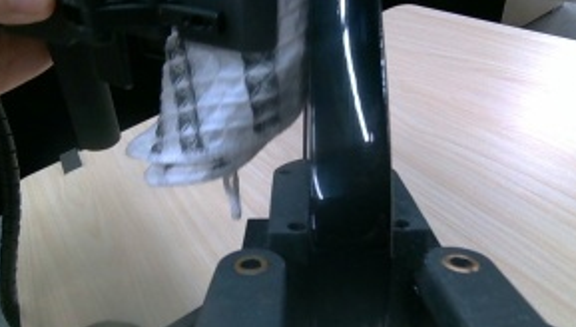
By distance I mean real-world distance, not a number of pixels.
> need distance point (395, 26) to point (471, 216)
Taking depth into account, point (395, 26) and point (471, 216) are 0.382 metres apart.
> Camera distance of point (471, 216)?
From the viewpoint of this photo, point (471, 216) is 0.312 metres away.
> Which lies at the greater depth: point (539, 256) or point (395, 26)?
Of the pair point (539, 256) and point (395, 26), the one farther out is point (395, 26).
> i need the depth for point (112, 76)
In this image, the depth of point (112, 76) is roughly 0.197 metres.
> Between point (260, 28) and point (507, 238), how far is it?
The vector from point (507, 238) to point (260, 28) has a length of 0.229 metres.
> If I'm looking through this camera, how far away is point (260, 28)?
Along the camera's viewing axis, point (260, 28) is 0.161 metres out.
